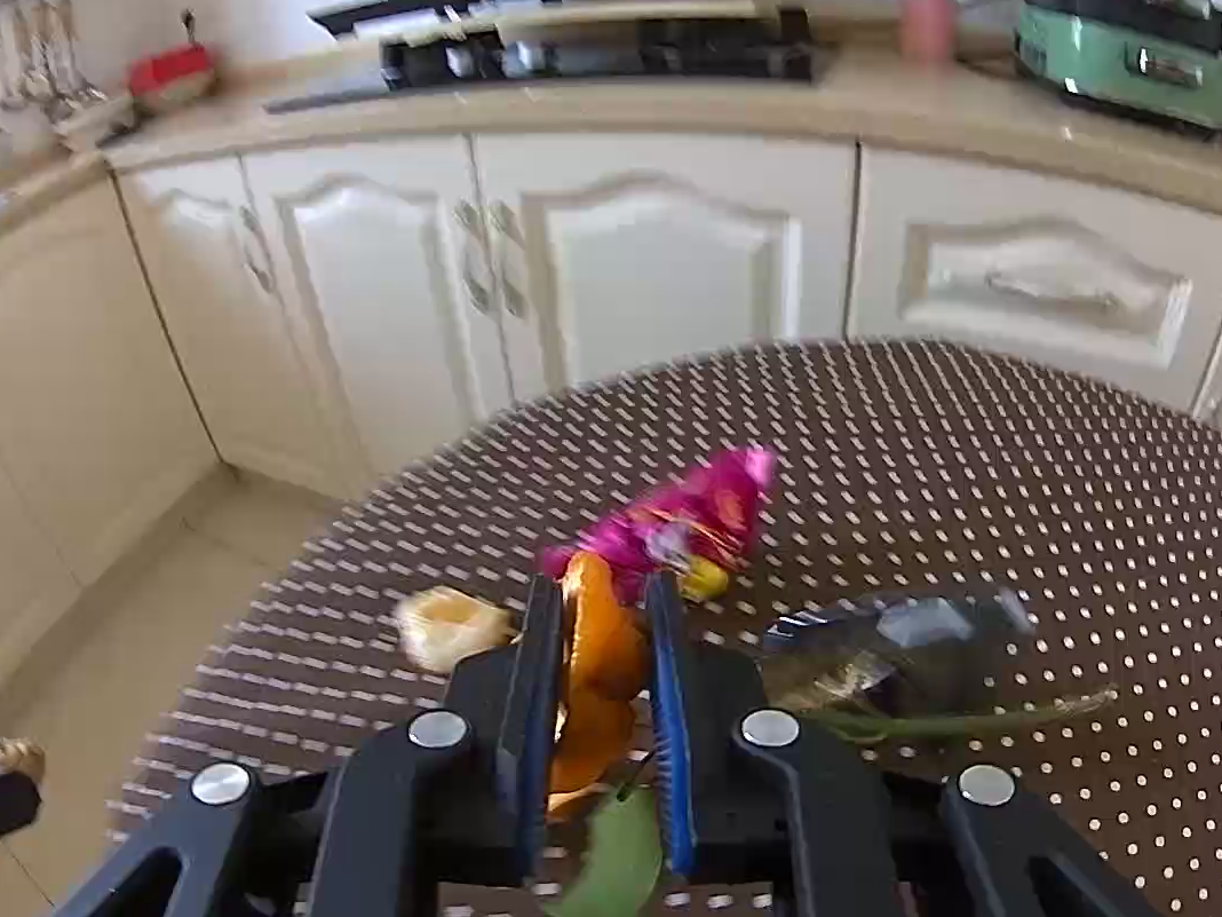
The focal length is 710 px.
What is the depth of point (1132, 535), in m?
0.240
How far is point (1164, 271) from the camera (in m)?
0.501
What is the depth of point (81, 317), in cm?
101.7
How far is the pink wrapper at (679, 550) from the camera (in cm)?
25.1
